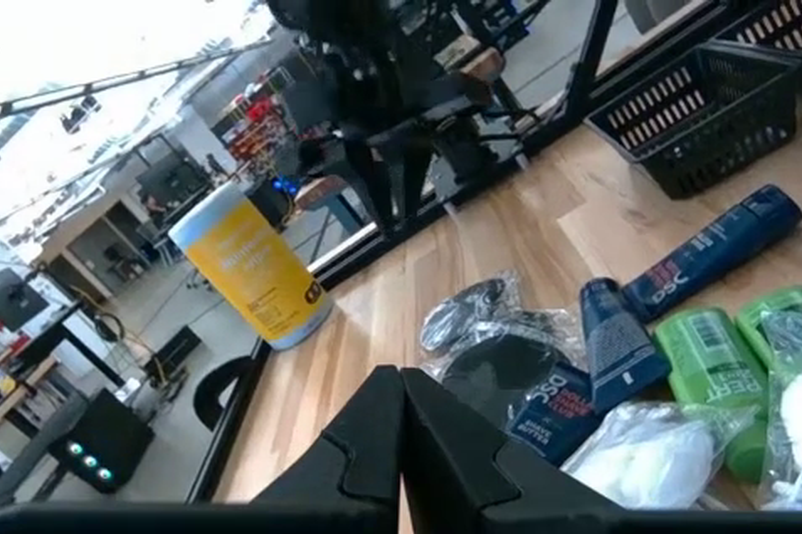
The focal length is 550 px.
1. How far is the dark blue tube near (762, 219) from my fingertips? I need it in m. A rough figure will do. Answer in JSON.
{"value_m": 0.31}
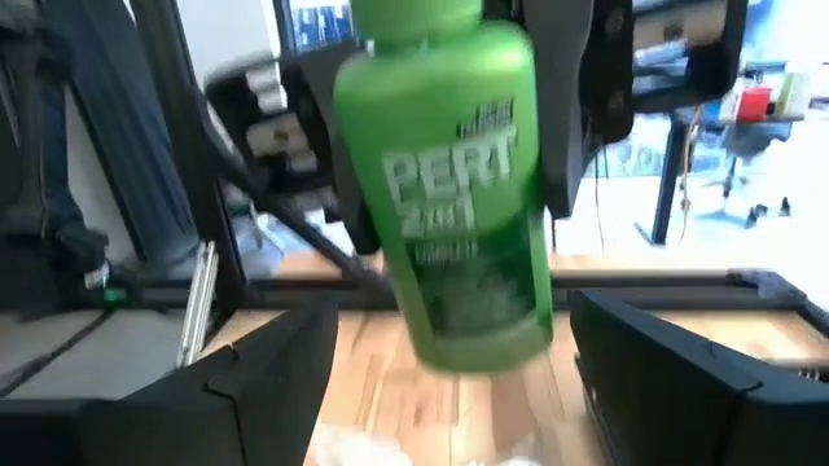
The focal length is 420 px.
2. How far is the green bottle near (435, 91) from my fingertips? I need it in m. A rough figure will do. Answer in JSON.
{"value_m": 0.06}
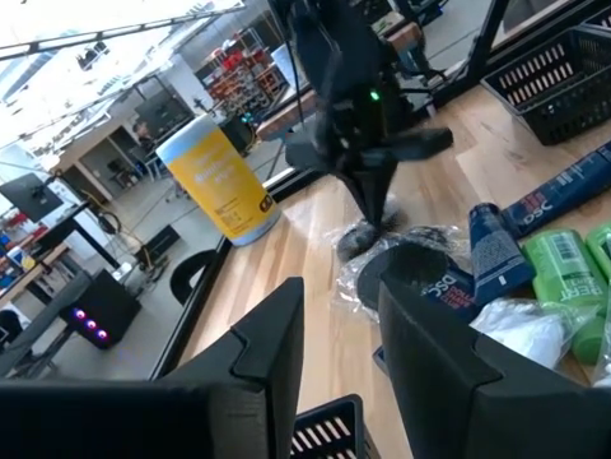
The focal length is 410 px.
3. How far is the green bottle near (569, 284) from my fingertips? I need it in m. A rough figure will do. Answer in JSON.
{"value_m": 0.20}
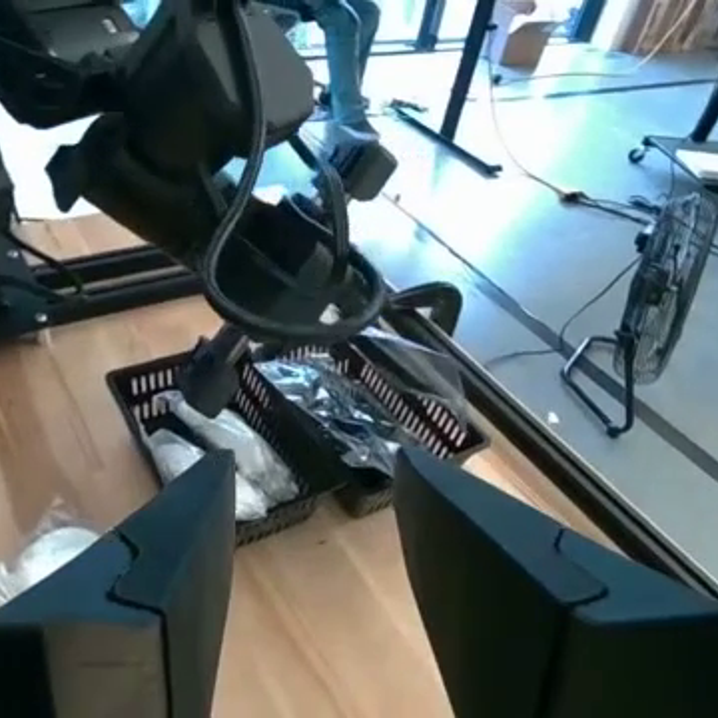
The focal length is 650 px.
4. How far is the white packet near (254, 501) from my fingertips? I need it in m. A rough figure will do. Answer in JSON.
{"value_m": 0.30}
